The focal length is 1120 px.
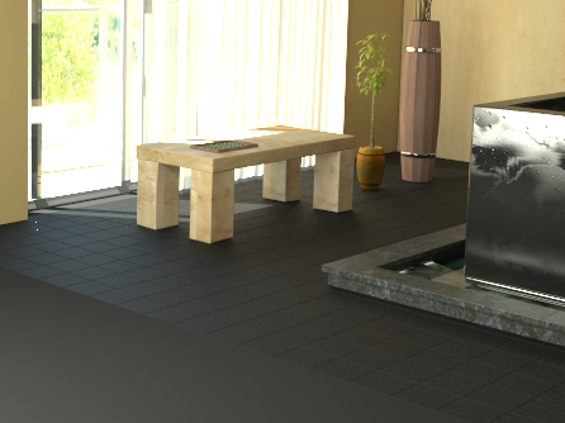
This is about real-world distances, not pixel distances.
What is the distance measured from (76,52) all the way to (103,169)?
0.68 metres

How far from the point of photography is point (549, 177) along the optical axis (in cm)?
438

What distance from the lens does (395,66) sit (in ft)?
25.9

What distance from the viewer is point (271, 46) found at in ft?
22.1

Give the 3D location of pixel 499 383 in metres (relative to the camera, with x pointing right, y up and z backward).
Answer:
(0.68, -0.53, -3.65)

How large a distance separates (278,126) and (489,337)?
97.6 inches

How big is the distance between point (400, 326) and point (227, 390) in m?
0.92

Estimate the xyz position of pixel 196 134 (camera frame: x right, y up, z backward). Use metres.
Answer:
(-0.49, 0.43, -6.35)

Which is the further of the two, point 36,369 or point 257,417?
point 36,369

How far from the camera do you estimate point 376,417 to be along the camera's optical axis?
131 inches

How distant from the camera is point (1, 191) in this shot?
5407 mm

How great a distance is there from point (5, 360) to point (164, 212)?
6.35ft

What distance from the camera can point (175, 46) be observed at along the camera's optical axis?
6108mm

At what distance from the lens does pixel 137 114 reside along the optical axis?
6.30 metres

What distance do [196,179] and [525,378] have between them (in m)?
2.03

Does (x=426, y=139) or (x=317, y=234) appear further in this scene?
(x=426, y=139)

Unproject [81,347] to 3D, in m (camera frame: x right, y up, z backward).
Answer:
(-0.68, -0.46, -3.78)

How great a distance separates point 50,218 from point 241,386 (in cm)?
239

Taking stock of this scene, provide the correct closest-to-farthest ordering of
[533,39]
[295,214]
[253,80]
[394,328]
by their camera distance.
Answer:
[394,328]
[295,214]
[253,80]
[533,39]

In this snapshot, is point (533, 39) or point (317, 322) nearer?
point (317, 322)

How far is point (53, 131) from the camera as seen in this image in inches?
229

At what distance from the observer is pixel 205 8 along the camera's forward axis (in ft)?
20.5

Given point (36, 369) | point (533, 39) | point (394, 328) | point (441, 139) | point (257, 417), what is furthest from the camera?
point (441, 139)
